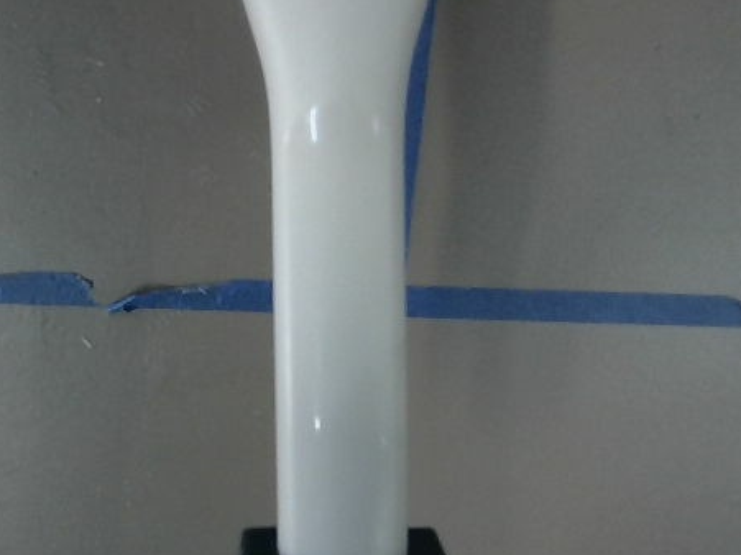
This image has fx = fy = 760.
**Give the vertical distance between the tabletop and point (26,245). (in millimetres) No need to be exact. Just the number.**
0

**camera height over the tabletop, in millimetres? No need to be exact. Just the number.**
202

